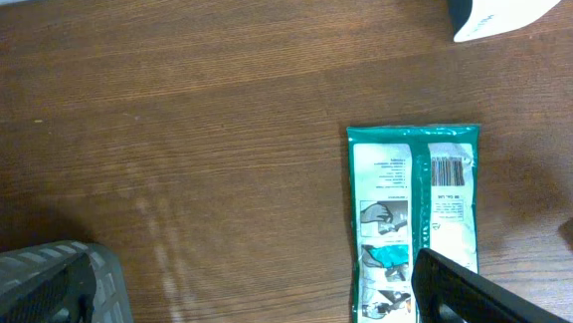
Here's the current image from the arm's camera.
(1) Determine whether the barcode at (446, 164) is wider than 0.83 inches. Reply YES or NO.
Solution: YES
